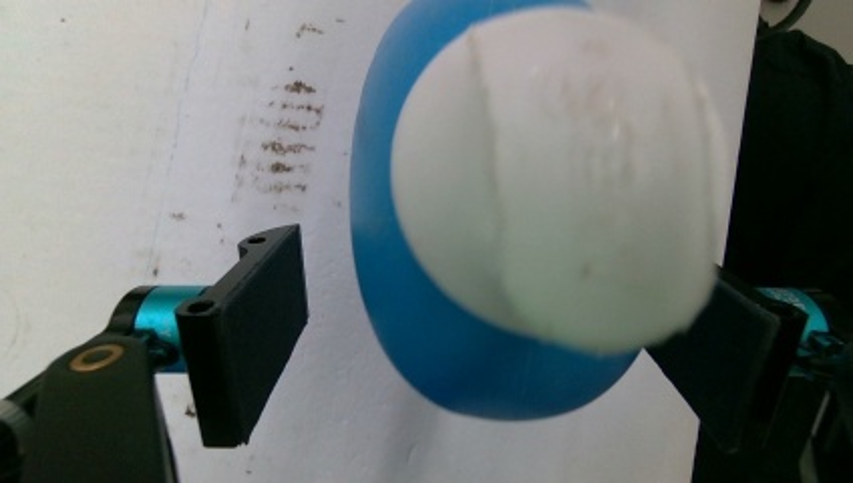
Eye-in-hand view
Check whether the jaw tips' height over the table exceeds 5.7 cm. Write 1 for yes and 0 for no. 1
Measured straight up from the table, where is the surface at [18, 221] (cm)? roughly 0.0 cm
